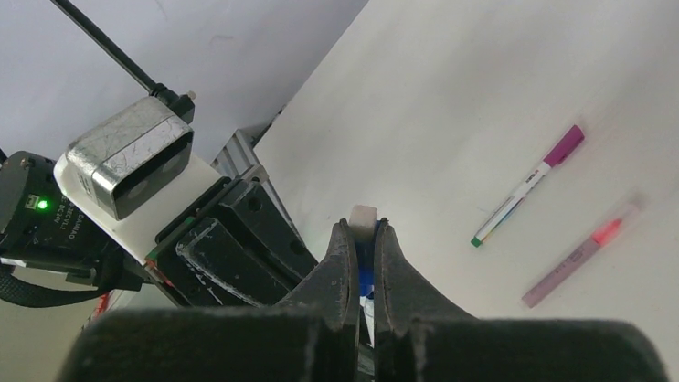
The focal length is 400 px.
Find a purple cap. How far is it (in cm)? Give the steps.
Position in the image: (572, 140)
Opposite edges: (549, 165), (580, 130)
Apparent size = sqrt((580 - 549)^2 + (165 - 130)^2) = 47 px
Real size: about 4.0 cm
Distance from the camera = focal length * real size / apparent size = 400 * 4.0 / 47 = 34.0 cm
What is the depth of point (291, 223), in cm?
54.0
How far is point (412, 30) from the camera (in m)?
0.52
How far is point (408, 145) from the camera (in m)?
0.47
